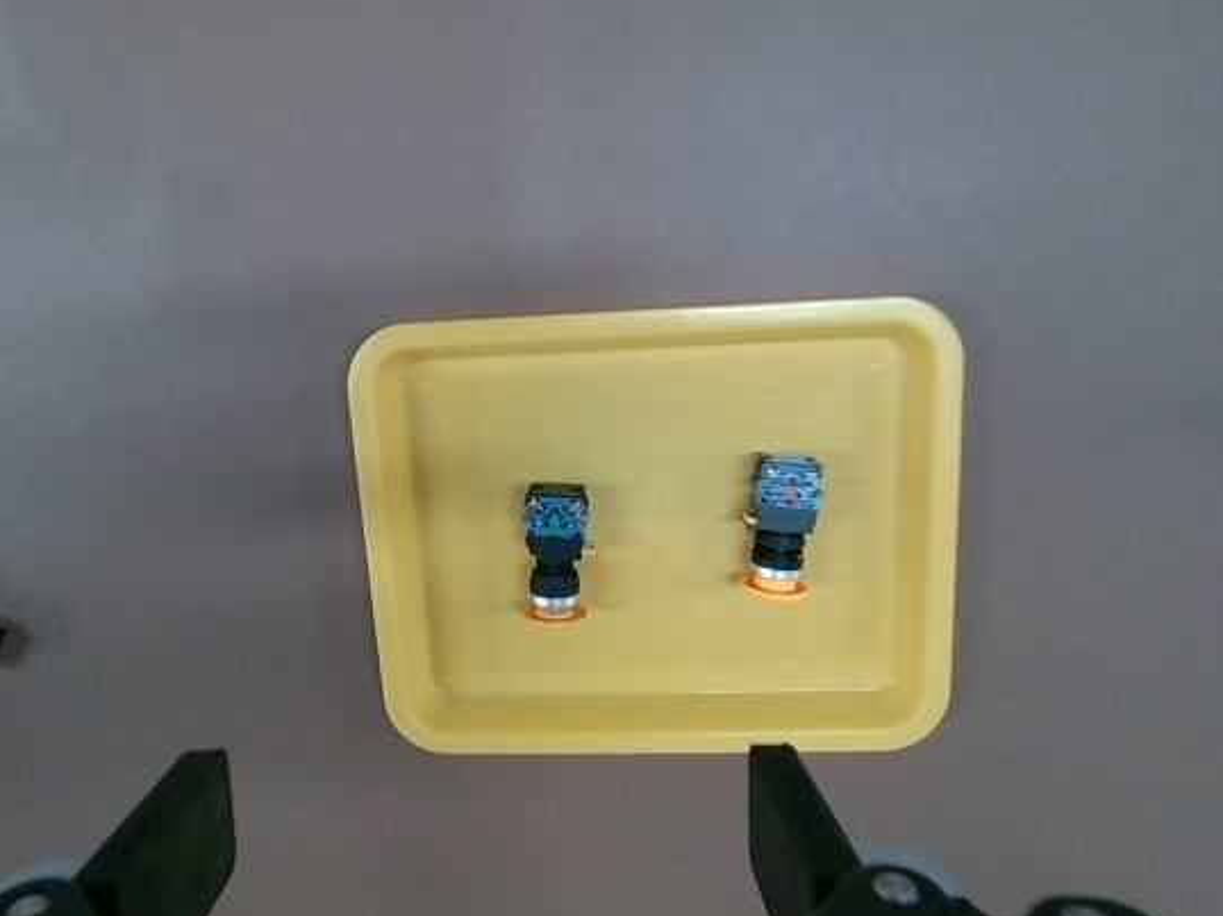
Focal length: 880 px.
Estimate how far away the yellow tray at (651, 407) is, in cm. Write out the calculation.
Real span ≈ 33.2 cm
Edges: (366, 530), (955, 522)
Span in pixels = sqrt((955 - 366)^2 + (530 - 522)^2) = 589 px
Depth = focal length * real span / span in pixels = 880 * 33.2 / 589 = 49.6 cm
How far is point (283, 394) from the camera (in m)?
0.53
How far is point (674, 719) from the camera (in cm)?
53.2
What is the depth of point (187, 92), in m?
0.49
